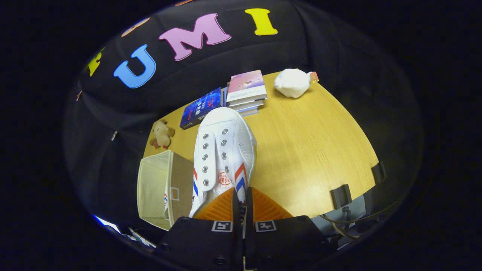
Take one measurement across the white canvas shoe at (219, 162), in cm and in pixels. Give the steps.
Physical size ≈ 7.5 cm
Edges: (193, 160), (254, 165)
Size in pixels = √((254 - 193)² + (165 - 160)²) = 61 px
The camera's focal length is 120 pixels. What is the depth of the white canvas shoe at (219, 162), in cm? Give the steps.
Depth = focal length × physical size / size in pixels = 120 × 7.5 / 61 = 14.8 cm
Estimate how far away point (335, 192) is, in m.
0.23
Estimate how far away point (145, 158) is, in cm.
32.7
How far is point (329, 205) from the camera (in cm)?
22.2
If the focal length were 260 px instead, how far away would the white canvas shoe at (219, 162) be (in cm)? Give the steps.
Depth = focal length × physical size / size in pixels = 260 × 7.5 / 61 = 32.0 cm
